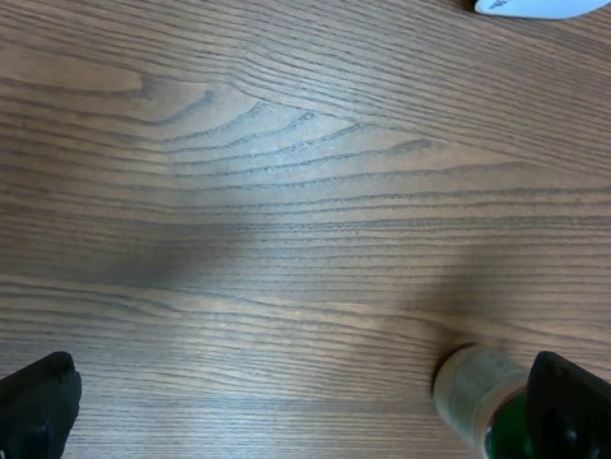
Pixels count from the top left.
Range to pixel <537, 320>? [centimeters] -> 34.0 cm
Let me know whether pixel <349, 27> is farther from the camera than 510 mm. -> no
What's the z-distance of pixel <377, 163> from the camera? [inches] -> 10.8 in
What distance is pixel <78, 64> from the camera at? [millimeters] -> 213 mm
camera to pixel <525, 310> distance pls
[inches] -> 13.2 in
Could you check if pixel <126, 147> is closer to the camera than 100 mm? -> no
